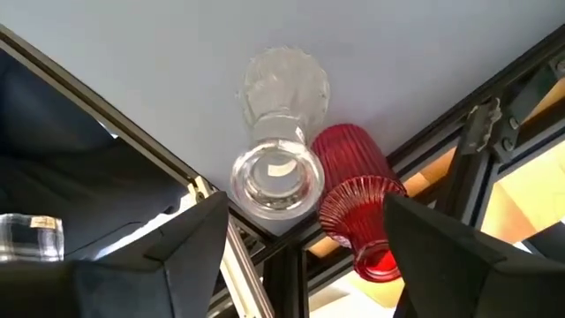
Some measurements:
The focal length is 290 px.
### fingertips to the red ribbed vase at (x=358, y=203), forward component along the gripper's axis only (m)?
0.056 metres.

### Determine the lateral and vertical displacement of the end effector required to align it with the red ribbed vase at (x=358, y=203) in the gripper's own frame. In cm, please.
It's 3.6 centimetres to the right and 3.1 centimetres down.

